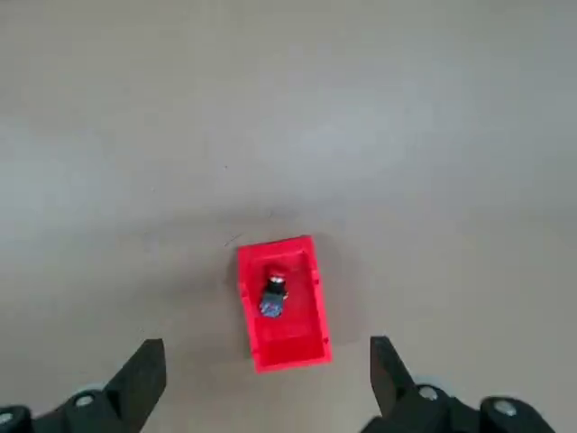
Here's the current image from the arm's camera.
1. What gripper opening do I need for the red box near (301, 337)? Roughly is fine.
11 cm
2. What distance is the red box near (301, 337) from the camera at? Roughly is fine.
56 cm
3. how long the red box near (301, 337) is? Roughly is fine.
19 cm
